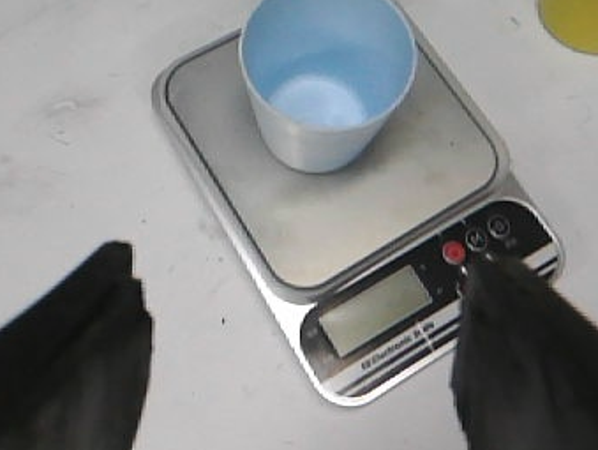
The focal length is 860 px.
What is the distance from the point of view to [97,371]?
0.328ft

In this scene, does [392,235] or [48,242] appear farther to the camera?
[48,242]

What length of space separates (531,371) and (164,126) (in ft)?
1.295

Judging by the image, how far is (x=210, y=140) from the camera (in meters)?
0.431

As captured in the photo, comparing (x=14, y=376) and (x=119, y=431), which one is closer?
(x=14, y=376)

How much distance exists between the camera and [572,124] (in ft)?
1.602

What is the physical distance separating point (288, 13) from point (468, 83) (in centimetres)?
15.7

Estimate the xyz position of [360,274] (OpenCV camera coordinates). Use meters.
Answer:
(0.030, 0.023, 0.422)

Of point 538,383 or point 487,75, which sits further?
point 487,75

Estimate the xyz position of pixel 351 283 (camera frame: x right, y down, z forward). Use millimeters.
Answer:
(26, 28, 429)

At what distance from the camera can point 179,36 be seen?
49.2cm

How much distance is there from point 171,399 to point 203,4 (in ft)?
0.729

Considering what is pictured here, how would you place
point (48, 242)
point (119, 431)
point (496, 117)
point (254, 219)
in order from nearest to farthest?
point (119, 431) → point (254, 219) → point (48, 242) → point (496, 117)

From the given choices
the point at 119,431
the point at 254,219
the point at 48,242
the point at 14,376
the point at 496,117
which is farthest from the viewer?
the point at 496,117

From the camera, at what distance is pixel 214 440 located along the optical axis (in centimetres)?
42.6

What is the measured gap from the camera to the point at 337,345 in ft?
1.379

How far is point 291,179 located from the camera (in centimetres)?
42.6

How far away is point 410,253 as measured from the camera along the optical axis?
435 mm

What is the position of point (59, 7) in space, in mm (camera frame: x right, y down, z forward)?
(-139, -125, 493)

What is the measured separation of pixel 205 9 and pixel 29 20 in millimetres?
100

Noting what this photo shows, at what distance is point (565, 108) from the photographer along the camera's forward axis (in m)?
0.491

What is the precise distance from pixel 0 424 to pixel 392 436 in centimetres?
36.9

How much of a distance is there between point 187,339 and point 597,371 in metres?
0.364
